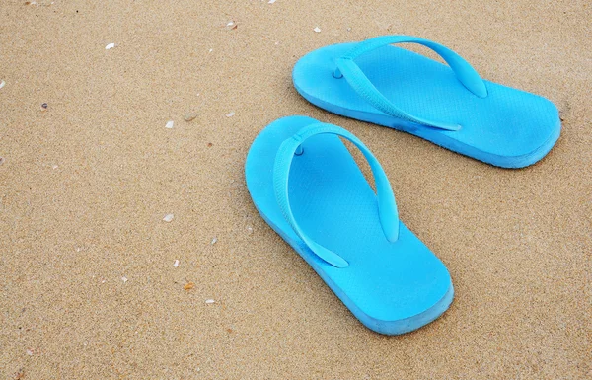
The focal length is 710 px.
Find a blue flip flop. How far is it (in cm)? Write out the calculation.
Position in the image: (430, 99)
Opposite edges: (298, 61), (558, 136)
Size in pixels = sqrt((558 - 298)**2 + (136 - 61)**2) = 271 px
True size ~ 24.9 cm
Distance = focal length * true size / size in pixels = 710 * 24.9 / 271 = 65.2 cm
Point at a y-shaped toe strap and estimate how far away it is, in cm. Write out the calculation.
Position in the image: (381, 99)
Opposite edges: (337, 69), (485, 87)
Size in pixels = sqrt((485 - 337)**2 + (87 - 69)**2) = 149 px
True size ~ 13.3 cm
Distance = focal length * true size / size in pixels = 710 * 13.3 / 149 = 63.4 cm
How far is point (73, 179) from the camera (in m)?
0.641
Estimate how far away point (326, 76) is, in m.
0.689
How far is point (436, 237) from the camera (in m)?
0.589
